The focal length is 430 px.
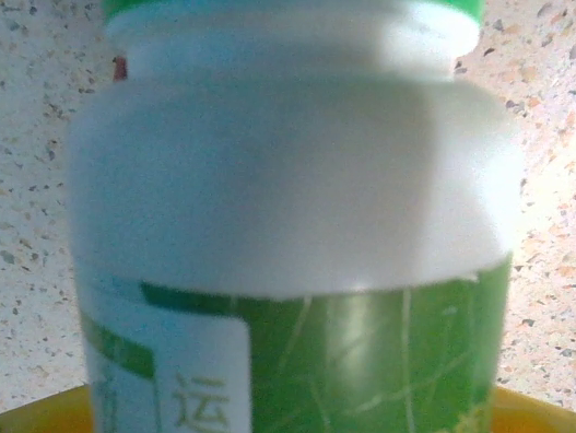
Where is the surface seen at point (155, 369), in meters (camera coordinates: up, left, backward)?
(-0.013, 0.011, -0.035)

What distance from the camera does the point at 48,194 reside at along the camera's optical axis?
0.418 ft

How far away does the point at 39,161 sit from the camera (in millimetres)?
123

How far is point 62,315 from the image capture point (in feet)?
0.480

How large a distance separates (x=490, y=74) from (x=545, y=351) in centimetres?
8.9

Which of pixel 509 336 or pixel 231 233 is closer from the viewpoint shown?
pixel 231 233

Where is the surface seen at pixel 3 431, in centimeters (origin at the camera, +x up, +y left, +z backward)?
(-3.2, 4.2, -6.1)

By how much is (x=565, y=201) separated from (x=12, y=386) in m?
0.203

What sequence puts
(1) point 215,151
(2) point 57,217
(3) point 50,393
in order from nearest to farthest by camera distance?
(1) point 215,151
(2) point 57,217
(3) point 50,393

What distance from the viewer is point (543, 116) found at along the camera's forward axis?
0.344ft

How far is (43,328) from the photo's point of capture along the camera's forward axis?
150 mm

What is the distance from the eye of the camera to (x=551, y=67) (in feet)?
0.329

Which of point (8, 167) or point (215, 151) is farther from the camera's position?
point (8, 167)

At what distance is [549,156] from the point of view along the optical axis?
108 mm

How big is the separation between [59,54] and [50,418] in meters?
0.089

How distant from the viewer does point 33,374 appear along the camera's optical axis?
16.0cm

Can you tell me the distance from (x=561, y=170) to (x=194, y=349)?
11.1 cm

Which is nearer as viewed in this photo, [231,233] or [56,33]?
[231,233]

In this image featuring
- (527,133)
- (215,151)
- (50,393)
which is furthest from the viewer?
(50,393)

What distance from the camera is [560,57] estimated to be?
0.099 meters

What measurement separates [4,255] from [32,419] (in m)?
0.093

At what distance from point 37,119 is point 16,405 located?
122 mm

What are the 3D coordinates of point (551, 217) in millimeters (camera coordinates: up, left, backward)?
(0, -71, -115)
